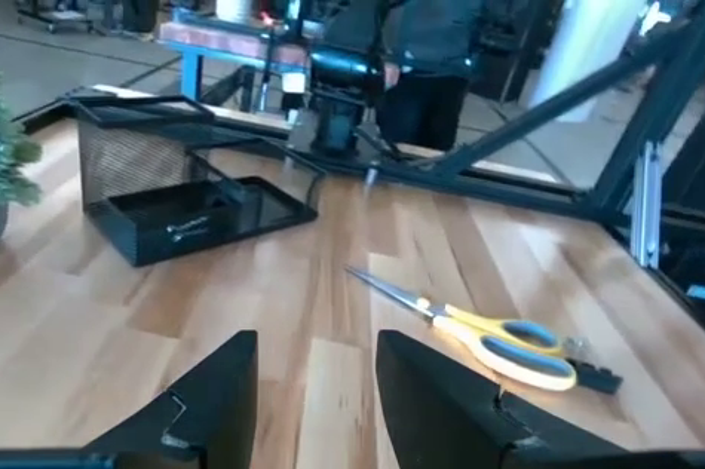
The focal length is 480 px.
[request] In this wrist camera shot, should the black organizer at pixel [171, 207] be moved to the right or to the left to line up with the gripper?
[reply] Right
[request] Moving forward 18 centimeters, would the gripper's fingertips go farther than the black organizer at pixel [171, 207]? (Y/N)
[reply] N
